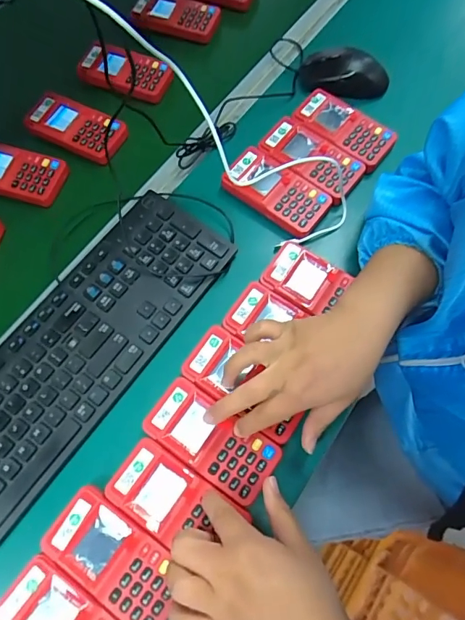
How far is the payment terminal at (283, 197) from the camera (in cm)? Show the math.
Opposite edges: (233, 163), (319, 223)
Physical span ≈ 12.2 cm
Apparent span = sqrt((319 - 233)^2 + (223 - 163)^2) = 105 px
Focal length ≈ 440 px
Distance = focal length * physical span / apparent span = 440 * 12.2 / 105 = 51.1 cm
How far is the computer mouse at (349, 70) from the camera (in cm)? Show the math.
Opposite edges: (299, 70), (389, 79)
Physical span ≈ 11.7 cm
Apparent span = sqrt((389 - 299)^2 + (79 - 70)^2) = 90 px
Distance = focal length * physical span / apparent span = 440 * 11.7 / 90 = 57.2 cm
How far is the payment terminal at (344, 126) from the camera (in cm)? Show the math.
Opposite edges: (308, 96), (385, 156)
Physical span ≈ 11.4 cm
Apparent span = sqrt((385 - 308)^2 + (156 - 96)^2) = 98 px
Distance = focal length * physical span / apparent span = 440 * 11.4 / 98 = 51.2 cm
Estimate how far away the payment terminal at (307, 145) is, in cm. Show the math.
Opposite edges: (273, 126), (354, 188)
Physical span ≈ 12.0 cm
Apparent span = sqrt((354 - 273)^2 + (188 - 126)^2) = 102 px
Distance = focal length * physical span / apparent span = 440 * 12.0 / 102 = 51.8 cm
